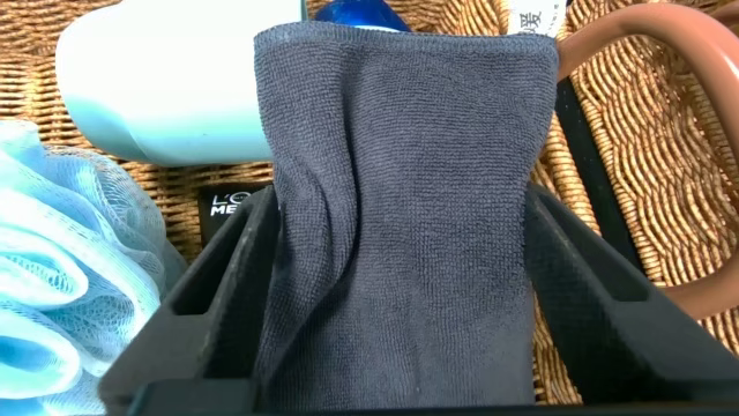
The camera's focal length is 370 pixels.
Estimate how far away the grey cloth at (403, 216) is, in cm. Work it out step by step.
Actual span ≈ 7.6 cm
Edges: (282, 216), (522, 216)
Span in the image = 522 − 282 = 240 px
Depth = focal length × actual span ÷ span in the image = 370 × 7.6 ÷ 240 = 11.7 cm
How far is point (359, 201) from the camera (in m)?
0.119
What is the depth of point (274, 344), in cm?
12.2
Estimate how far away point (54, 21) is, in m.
0.206
